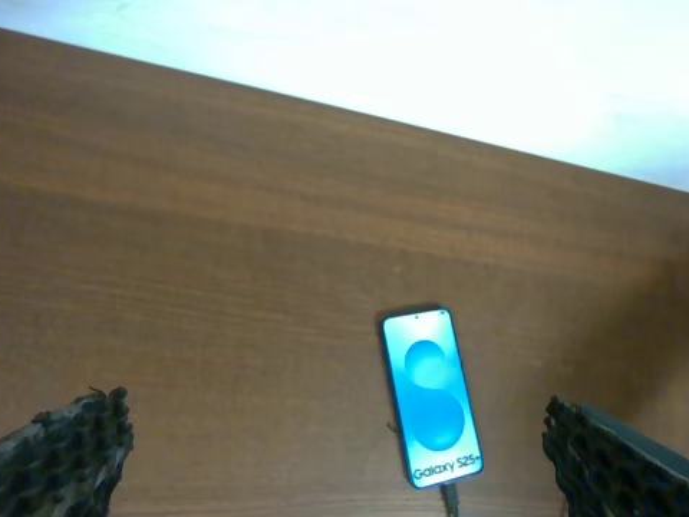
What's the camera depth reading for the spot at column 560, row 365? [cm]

around 50.3cm

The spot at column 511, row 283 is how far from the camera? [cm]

around 51.3cm

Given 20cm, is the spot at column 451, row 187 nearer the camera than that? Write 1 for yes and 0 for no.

0

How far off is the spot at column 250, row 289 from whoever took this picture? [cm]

around 43.2cm

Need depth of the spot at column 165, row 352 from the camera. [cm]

around 39.8cm

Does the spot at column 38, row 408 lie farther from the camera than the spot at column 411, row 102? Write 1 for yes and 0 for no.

0

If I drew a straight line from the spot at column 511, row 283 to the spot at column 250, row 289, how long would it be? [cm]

around 28.3cm

